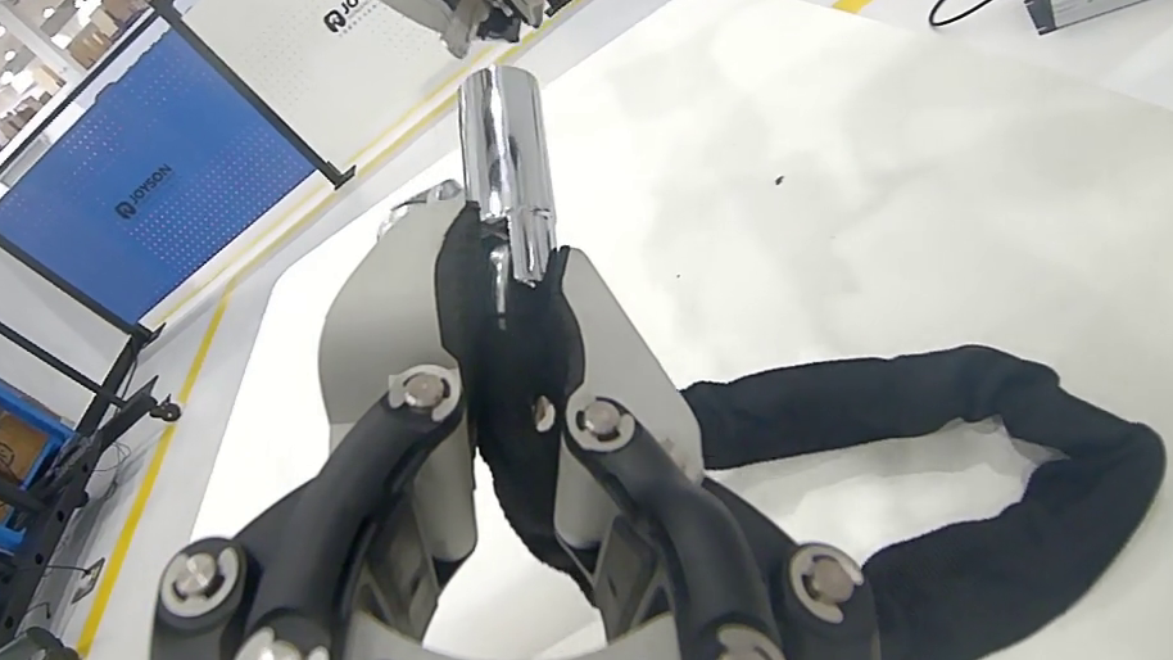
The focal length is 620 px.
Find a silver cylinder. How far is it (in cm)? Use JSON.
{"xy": [505, 145], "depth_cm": 12.9}
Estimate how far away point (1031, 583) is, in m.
0.15
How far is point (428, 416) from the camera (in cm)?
8.8
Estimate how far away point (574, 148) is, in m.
0.53
